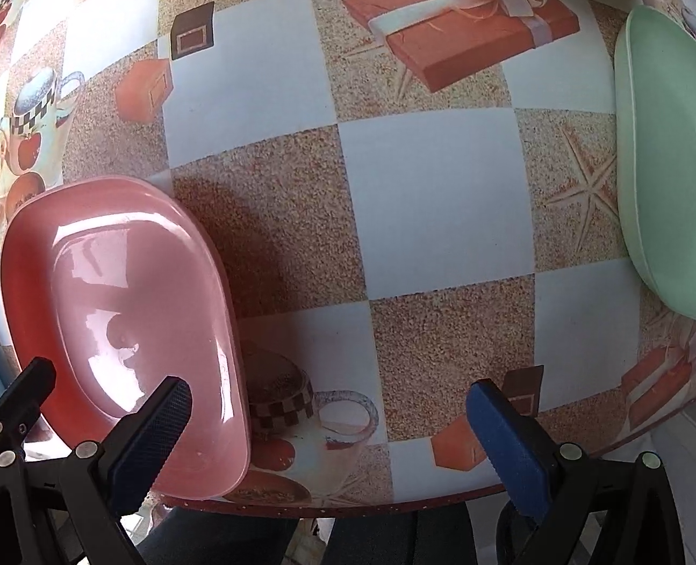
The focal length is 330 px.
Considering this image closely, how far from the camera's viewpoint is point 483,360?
0.433ft

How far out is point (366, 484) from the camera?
0.519ft

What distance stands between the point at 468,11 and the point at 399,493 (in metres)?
0.238

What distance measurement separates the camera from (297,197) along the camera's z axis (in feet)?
0.398

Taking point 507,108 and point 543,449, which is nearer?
point 543,449

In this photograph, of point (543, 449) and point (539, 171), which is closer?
point (543, 449)

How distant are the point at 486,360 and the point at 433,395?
28 mm

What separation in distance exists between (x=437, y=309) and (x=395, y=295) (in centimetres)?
1.8

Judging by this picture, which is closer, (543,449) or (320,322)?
(543,449)

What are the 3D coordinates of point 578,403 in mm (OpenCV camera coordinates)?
(121, 63, 134)

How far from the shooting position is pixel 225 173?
122mm

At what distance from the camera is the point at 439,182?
115 millimetres

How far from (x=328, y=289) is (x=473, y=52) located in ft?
0.369

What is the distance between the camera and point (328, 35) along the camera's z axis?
0.102 metres

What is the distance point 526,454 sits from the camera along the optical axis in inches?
2.74

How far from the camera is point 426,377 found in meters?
0.136

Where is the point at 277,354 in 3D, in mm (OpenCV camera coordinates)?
(-31, 32, 141)
